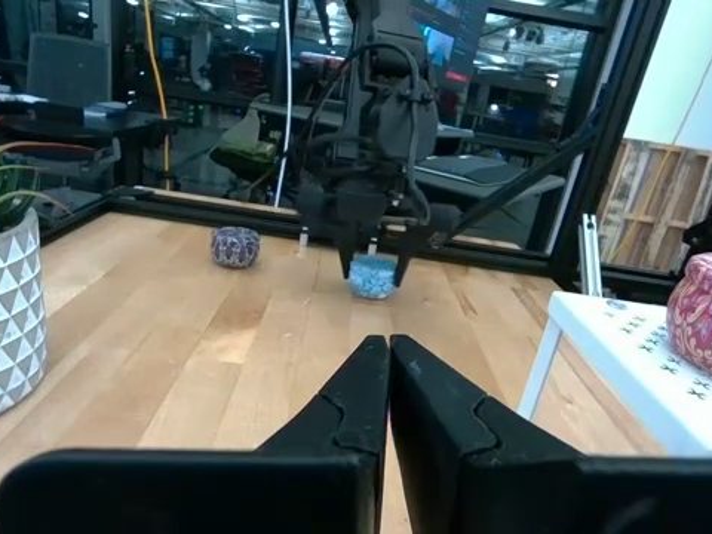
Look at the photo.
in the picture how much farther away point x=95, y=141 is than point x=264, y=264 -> 1.29 m
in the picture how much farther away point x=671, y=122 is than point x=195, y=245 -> 2.58 m
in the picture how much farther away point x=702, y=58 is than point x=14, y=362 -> 2.80 m
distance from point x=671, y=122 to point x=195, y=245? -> 3.60 m
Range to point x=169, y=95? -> 3.25 m
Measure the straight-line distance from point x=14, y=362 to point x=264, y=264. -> 0.36 m
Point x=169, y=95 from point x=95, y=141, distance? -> 1.48 m
